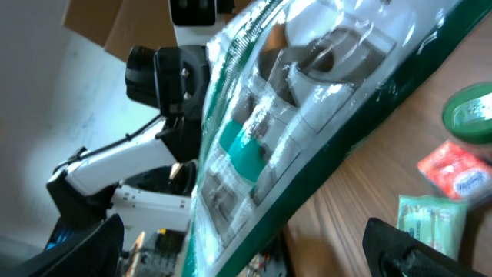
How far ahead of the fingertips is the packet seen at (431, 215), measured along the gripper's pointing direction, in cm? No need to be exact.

16 cm.

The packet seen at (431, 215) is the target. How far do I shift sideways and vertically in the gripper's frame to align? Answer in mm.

Right: 228 mm, then down: 141 mm.

